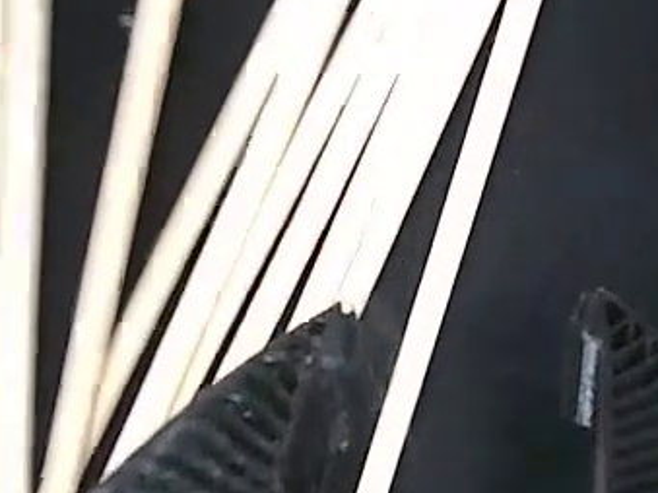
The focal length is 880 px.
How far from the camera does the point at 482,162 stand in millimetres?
161

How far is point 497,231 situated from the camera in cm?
16.4

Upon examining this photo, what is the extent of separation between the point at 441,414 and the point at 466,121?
0.057 meters

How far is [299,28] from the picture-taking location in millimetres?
159

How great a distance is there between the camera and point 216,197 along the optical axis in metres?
0.164

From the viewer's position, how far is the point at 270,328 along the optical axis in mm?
170

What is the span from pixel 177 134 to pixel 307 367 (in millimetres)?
63

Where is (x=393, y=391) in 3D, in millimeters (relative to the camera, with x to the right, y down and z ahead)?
(12, 28, 170)

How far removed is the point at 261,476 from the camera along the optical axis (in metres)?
0.100

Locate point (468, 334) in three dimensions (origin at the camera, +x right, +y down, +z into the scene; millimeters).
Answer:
(27, 17, 168)

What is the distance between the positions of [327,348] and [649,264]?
74 mm

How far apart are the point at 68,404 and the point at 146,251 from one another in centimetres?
3.3

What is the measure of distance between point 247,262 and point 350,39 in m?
0.045

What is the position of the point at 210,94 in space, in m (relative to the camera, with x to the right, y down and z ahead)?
(-0.021, -0.028, 0.162)

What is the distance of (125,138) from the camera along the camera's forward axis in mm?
163

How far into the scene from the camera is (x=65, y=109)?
165mm

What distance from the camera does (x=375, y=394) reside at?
0.171m
